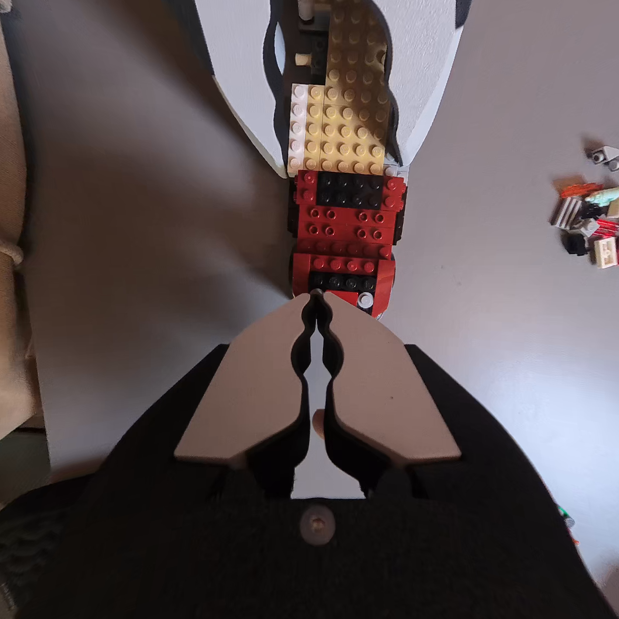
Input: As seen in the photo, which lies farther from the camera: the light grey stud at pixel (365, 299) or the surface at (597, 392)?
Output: the surface at (597, 392)
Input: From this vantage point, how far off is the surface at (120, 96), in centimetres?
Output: about 17.0 cm
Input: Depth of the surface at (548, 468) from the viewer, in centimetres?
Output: about 19.1 cm
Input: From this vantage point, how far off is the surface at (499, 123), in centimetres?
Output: about 16.1 cm
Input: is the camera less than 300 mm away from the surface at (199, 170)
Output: yes
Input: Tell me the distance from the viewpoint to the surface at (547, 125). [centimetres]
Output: about 16.0 cm
